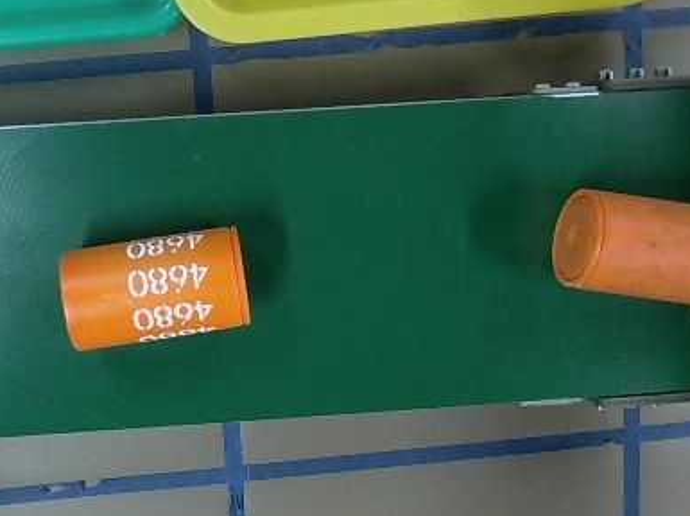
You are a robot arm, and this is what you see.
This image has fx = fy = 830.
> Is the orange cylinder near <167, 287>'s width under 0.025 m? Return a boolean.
False
